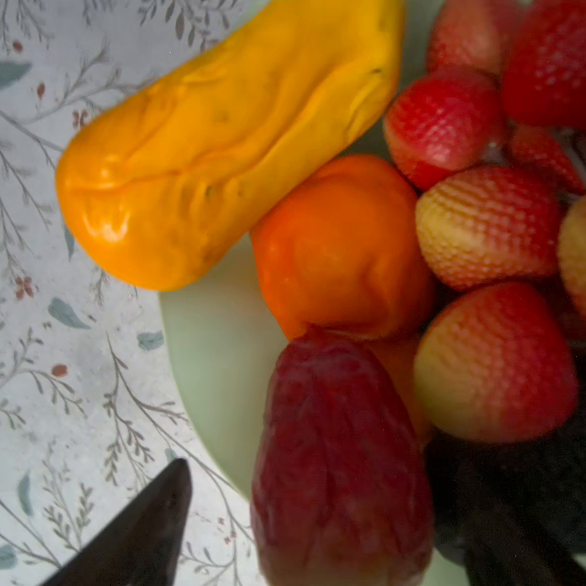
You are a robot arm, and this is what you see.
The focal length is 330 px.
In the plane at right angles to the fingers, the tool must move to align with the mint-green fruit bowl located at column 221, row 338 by 4 centimetres to the left and 1 centimetre up.
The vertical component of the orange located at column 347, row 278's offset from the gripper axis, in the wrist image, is 4 centimetres up.
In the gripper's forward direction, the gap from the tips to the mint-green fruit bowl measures 5 centimetres.
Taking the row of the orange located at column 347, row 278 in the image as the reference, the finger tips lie below it.
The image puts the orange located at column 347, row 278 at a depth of 10 centimetres.
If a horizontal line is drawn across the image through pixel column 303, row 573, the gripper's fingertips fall above it.
